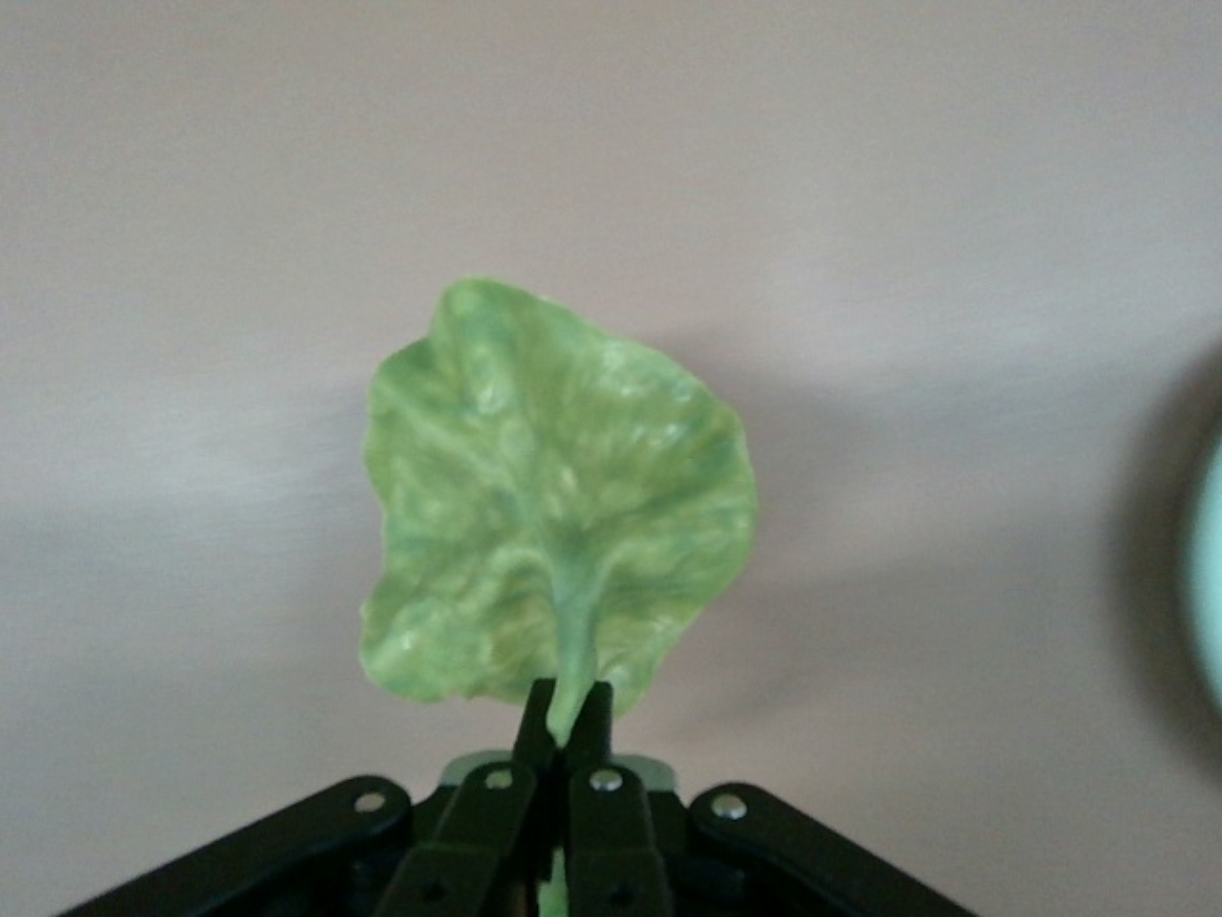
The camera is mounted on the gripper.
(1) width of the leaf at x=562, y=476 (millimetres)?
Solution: About 80 mm across.
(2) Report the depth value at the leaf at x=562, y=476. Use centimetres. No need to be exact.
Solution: 15 cm, roughly.
